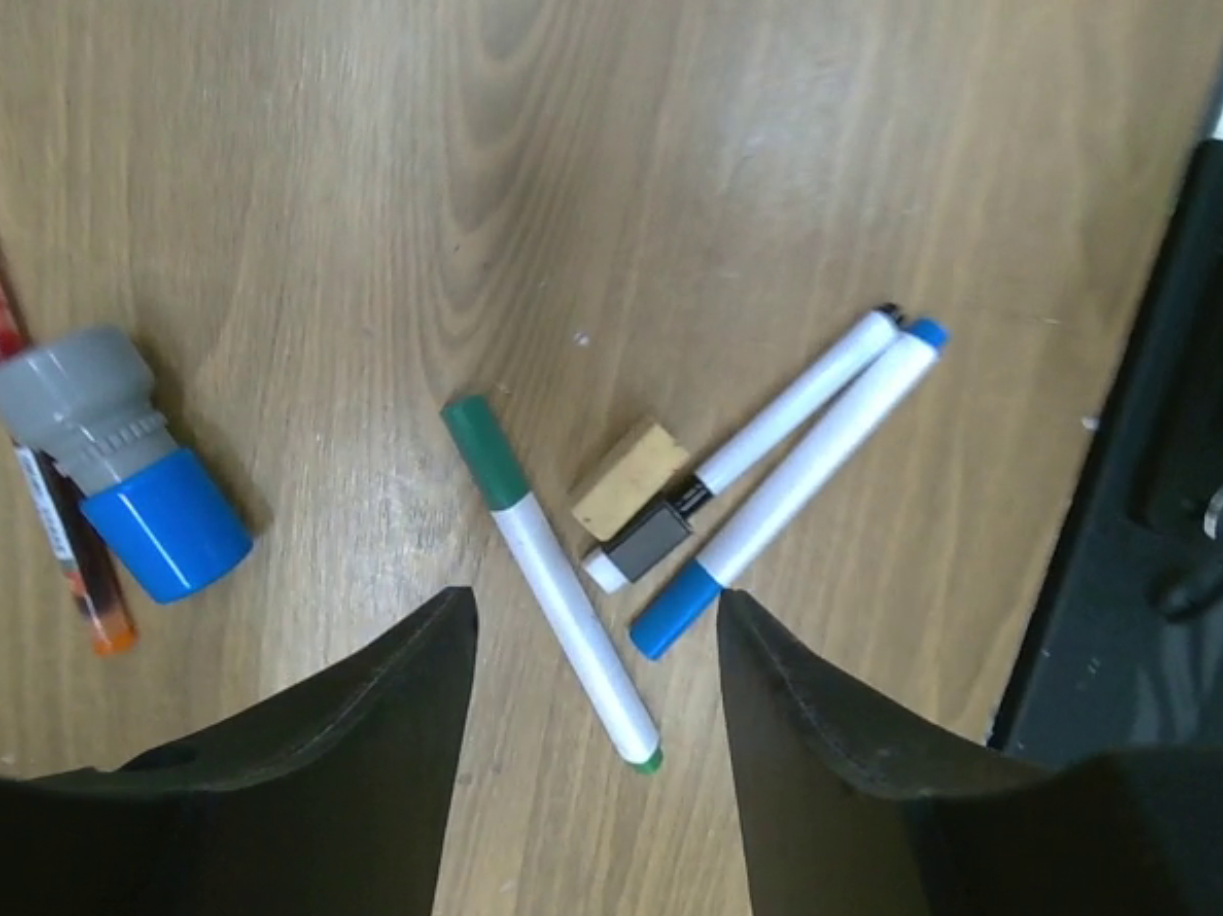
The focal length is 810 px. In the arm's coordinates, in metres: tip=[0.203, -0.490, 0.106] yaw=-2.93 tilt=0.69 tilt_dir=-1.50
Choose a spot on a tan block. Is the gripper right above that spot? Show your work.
Tan block: at (645, 458)
Spot straight below the gripper: (577, 531)
Offset right in the picture ≈ 0.018 m
Offset up in the picture ≈ 0.020 m
Picture right, in the arm's axes = (cos(yaw), sin(yaw)) = (cos(-2.93), sin(-2.93)) = (-0.978, -0.210)
Picture up, in the arm's axes = (-sin(yaw), cos(yaw)) = (0.210, -0.978)
Move = offset right × picture right + offset up × picture up = 0.018 × (-0.978, -0.210) + 0.020 × (0.210, -0.978) = (-0.013, -0.023) m
Goal = tip + move = (0.203, -0.490) + (-0.013, -0.023) = (0.190, -0.513) m
Length of the move = √((-0.013)² + (-0.023)²) = 0.026 m
Lined up (within 0.02 m)? 0.026 ≥ 0.02, so no
